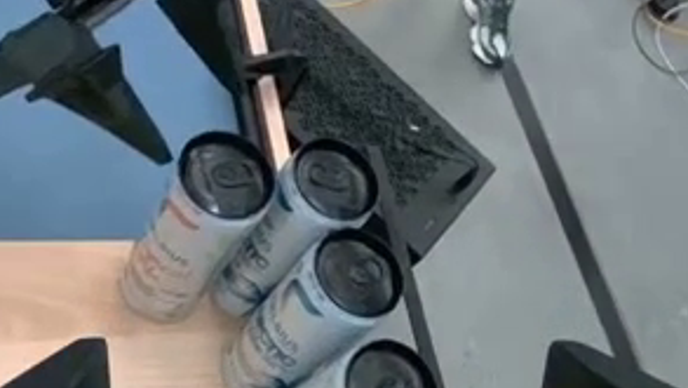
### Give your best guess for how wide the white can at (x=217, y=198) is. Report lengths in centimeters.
approximately 4.6 cm

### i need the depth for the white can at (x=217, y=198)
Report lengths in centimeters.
approximately 40.7 cm

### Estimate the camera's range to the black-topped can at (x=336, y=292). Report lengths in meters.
approximately 0.405 m

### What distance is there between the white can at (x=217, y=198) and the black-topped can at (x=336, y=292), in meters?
approximately 0.081 m

